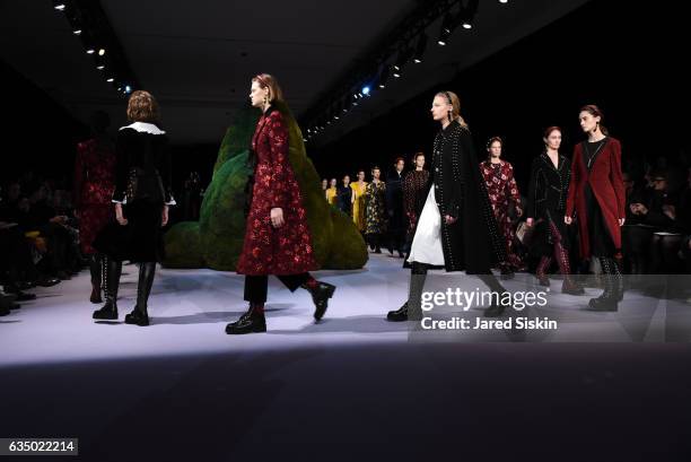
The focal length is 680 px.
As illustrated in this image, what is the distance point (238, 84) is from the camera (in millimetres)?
15023

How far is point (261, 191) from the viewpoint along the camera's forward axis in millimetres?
3953

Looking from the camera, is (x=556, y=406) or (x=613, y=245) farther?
(x=613, y=245)

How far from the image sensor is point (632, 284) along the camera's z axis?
21.2 feet

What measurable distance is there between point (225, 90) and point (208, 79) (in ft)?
4.05

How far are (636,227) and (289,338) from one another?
3932 mm

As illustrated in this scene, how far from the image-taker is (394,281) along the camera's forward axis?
7285 mm

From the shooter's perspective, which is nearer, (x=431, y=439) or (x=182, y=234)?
(x=431, y=439)

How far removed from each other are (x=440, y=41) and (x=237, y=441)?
293 inches

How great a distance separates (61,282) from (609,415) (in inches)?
240

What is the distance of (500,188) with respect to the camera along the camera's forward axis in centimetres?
676

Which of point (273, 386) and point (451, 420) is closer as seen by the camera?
point (451, 420)

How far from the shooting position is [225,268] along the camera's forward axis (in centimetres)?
820

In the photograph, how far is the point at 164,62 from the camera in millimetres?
12992

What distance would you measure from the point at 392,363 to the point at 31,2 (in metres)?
8.67

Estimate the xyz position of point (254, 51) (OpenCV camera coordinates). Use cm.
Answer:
(-163, -322, 1211)

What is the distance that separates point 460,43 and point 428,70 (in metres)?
2.28

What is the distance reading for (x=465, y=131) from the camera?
416 centimetres

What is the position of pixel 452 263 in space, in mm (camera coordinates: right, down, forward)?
(646, 198, 4094)

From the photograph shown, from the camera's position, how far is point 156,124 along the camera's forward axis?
177 inches

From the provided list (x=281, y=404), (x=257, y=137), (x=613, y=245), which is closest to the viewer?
(x=281, y=404)

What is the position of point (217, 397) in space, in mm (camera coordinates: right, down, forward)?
(-504, 653, 2660)

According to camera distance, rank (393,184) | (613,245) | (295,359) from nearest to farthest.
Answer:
1. (295,359)
2. (613,245)
3. (393,184)
